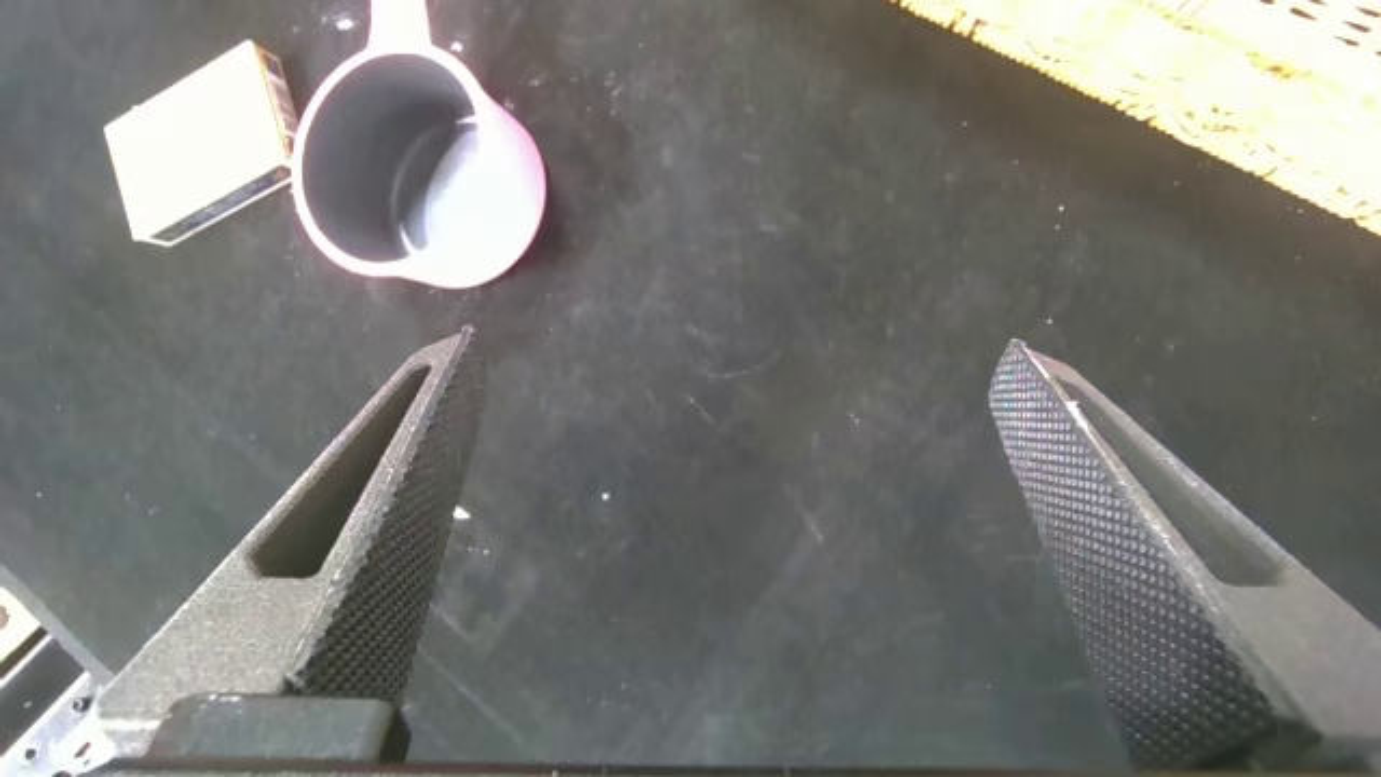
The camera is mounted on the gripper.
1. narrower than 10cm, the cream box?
Yes.
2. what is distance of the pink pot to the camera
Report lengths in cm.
Approximately 31.9cm.
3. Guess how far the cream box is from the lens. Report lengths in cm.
Approximately 33.2cm.
